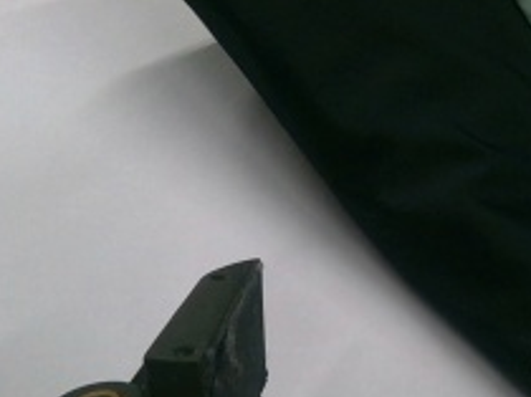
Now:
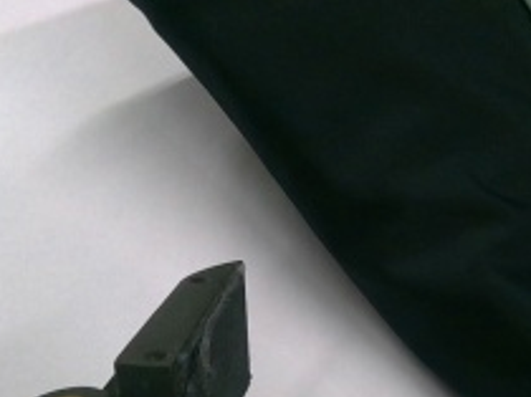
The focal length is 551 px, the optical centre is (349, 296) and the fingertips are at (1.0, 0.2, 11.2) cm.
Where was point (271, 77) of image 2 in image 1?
[285, 34]
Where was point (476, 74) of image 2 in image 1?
[461, 35]
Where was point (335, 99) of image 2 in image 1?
[339, 55]
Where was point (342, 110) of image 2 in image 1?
[345, 64]
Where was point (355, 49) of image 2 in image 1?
[357, 11]
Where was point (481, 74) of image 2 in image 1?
[465, 35]
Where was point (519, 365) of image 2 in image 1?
[495, 281]
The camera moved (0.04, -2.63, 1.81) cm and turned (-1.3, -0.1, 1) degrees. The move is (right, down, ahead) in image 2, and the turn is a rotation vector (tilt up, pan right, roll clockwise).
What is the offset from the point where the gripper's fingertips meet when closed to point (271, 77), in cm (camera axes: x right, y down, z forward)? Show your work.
Match in image 1: (285, 34)
Lens distortion: small
Corrected for the turn = (285, 34) rotated by (1.3, 0.1, -1) degrees = (281, 20)
Parallax in y = 20 - 77 = -57 px
Pixels from centre = 20 - 296 = -276 px
Depth = (focal length × move down - pixels from centre × move ahead) / parallax = (551 × (-2.63) - (-276) × 1.81) / (-57) = (-1449.13 - (-499.56)) / (-57) = -949.57 / (-57) = 16.7 cm
Right of the camera = (x - centre x) × depth / focal length = (271 - 349) × 16.7 / 551 = -2.4 cm
Down from the camera = (y - centre y) × depth / focal length = (77 - 296) × 16.7 / 551 = -6.6 cm
From the fingertips = (right, down, depth) - fingertips = (-2.4, -6.6, 16.7) - (1.0, 0.2, 11.2) = (-3.4, -6.8, 5.5) cm
Is that point where the fingertips would close? no
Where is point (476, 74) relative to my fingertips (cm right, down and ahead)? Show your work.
Match in image 1: (461, 35)
Lens distortion: small
Corrected for the turn = (461, 35) rotated by (1.3, 0.1, -1) degrees = (459, 17)
Parallax in y = 17 - 74 = -57 px
Pixels from centre = 17 - 296 = -279 px
Depth = (focal length × move down - pixels from centre × move ahead) / parallax = (551 × (-2.63) - (-279) × 1.81) / (-57) = (-1449.13 - (-504.99)) / (-57) = -944.14 / (-57) = 16.6 cm
Right of the camera = (x - centre x) × depth / focal length = (476 - 349) × 16.6 / 551 = 3.8 cm
Down from the camera = (y - centre y) × depth / focal length = (74 - 296) × 16.6 / 551 = -6.7 cm
From the fingertips = (right, down, depth) - fingertips = (3.8, -6.7, 16.6) - (1.0, 0.2, 11.2) = (2.8, -6.9, 5.4) cm
Is that point where the fingertips would close? no
